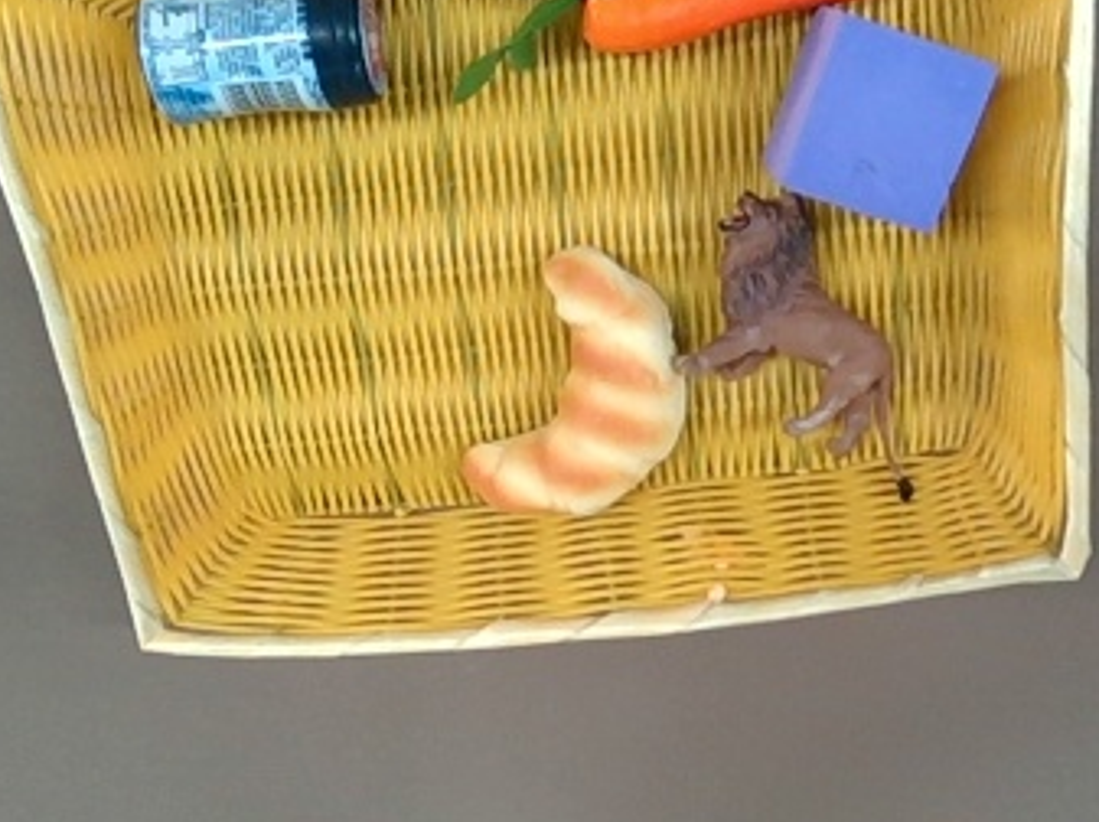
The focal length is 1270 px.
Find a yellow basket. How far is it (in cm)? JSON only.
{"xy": [295, 301], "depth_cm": 52.3}
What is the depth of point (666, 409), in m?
0.506
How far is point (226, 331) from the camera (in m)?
0.529
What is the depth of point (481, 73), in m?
0.477
